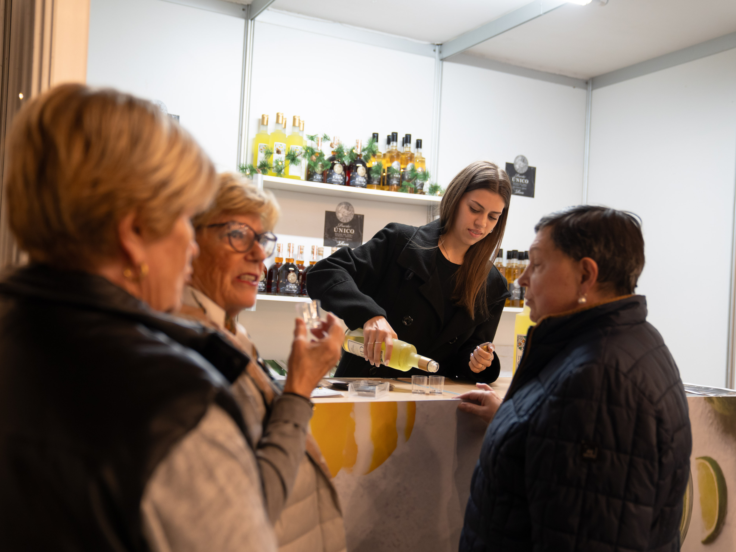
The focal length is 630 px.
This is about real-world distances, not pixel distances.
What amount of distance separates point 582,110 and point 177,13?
266 cm

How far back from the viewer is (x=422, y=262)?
2.14 meters

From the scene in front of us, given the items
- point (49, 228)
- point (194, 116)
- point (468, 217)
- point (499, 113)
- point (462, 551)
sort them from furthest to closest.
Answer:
point (499, 113) > point (194, 116) > point (468, 217) > point (462, 551) > point (49, 228)

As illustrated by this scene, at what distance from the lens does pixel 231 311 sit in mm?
1109

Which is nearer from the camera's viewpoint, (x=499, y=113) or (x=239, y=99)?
(x=239, y=99)

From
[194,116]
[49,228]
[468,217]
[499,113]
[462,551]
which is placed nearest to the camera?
[49,228]

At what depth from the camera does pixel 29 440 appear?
534 mm

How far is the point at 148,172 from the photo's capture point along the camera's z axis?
2.02 ft

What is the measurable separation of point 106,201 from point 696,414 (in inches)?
65.8

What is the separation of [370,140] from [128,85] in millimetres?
1242

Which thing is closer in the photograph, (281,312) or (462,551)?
(462,551)

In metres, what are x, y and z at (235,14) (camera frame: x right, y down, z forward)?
(-0.70, -1.38, 3.32)

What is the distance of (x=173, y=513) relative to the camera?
1.80 ft

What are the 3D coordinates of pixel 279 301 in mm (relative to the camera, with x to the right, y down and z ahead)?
(-473, 136, 3365)

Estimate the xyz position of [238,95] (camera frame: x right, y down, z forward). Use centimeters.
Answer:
(-69, -96, 333)

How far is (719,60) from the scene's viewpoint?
3.46 metres

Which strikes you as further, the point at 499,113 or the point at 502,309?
the point at 499,113

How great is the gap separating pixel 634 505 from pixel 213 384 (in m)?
0.79

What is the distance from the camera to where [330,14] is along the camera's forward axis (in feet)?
11.3

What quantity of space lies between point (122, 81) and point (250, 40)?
0.70 meters

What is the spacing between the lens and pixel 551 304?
1265 mm

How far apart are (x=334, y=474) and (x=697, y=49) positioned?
3.41 m

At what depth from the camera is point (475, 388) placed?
1.76m
